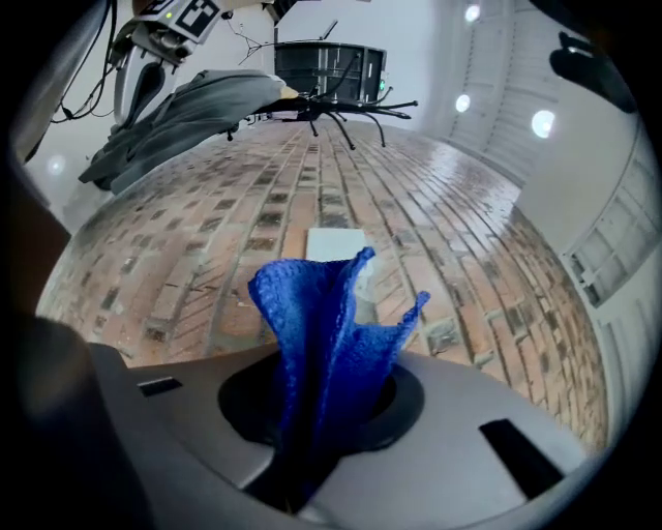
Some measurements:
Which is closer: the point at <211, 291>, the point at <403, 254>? point at <211, 291>
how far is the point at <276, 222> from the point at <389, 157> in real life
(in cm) 67.9
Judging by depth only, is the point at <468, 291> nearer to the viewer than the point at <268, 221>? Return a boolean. true
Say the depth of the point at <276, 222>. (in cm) 27.1
